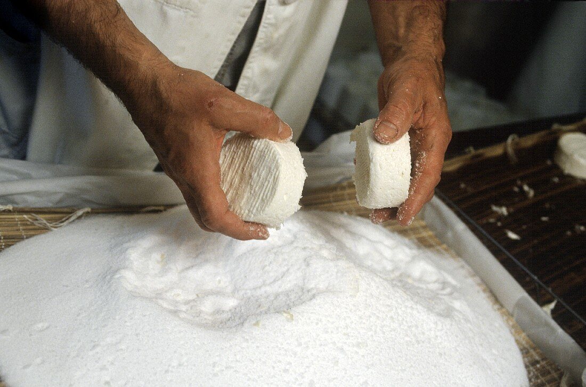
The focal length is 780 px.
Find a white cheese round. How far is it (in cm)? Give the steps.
Location: (262, 178)
Endpoints: (234, 136), (286, 217)
Size in pixels = √((286 - 234)² + (217 - 136)²) = 96 px
Real size ≈ 6.5 cm
Depth = focal length × real size / size in pixels = 780 × 6.5 / 96 = 52.8 cm
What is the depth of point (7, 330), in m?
0.502
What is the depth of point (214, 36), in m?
0.627
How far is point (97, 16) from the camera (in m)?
0.522
